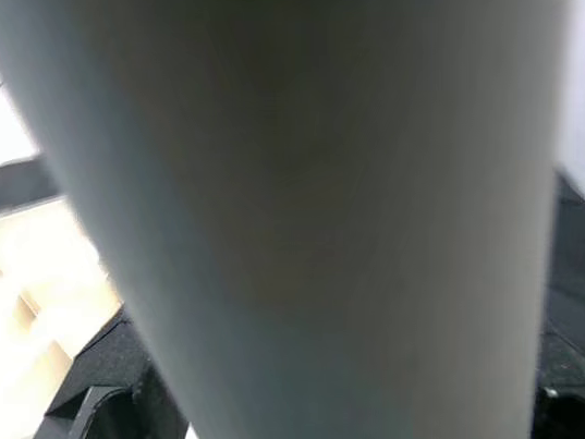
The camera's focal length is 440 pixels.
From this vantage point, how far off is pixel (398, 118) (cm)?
approximately 4.1 cm
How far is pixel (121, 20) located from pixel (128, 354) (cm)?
approximately 5.0 cm
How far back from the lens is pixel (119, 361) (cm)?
approximately 6.6 cm
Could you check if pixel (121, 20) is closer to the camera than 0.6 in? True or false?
false
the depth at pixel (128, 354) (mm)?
approximately 67 mm
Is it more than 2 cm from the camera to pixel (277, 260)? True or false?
true
